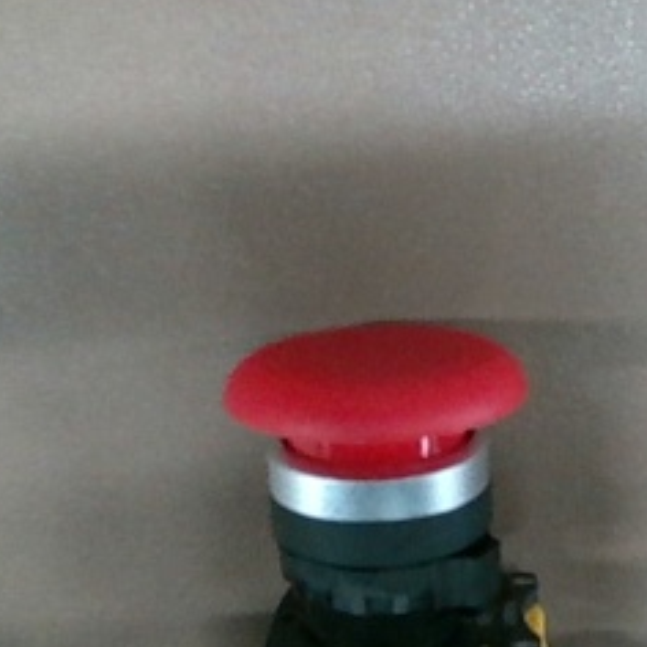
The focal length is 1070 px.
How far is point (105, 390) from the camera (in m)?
0.156
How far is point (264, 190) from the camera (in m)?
0.151
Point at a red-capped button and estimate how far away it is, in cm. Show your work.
Location: (371, 398)
Edges: (232, 414), (524, 385)
Size in the image = sqrt((524 - 232)^2 + (414 - 385)^2) = 293 px
Physical size: about 3.7 cm
Depth = focal length * physical size / size in the image = 1070 * 3.7 / 293 = 13.5 cm
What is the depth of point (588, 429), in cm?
15.5
